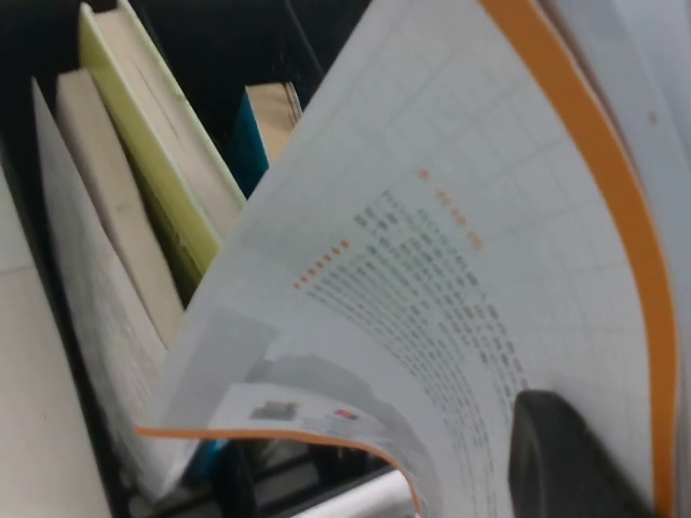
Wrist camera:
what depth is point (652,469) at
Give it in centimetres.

Approx. 8 centimetres

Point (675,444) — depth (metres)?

Approx. 0.08 metres

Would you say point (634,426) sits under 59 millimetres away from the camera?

No

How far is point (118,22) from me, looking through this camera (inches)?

Approx. 14 inches

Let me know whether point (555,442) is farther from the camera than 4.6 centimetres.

Yes

